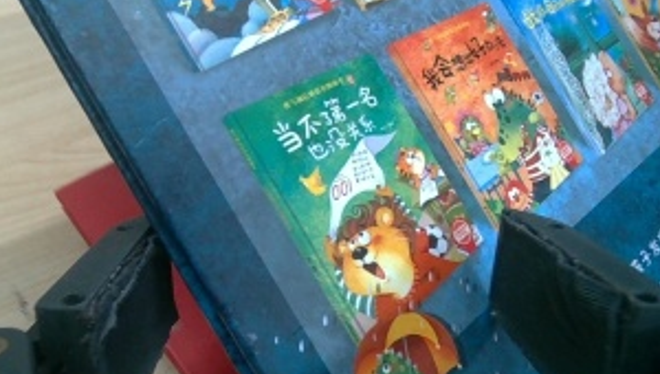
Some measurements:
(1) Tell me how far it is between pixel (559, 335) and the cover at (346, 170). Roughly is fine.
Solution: roughly 5 cm
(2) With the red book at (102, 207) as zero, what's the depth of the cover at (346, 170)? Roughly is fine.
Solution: roughly -7 cm
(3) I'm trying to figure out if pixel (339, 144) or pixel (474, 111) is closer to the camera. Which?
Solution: pixel (339, 144)
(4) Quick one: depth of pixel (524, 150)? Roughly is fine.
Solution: roughly 12 cm
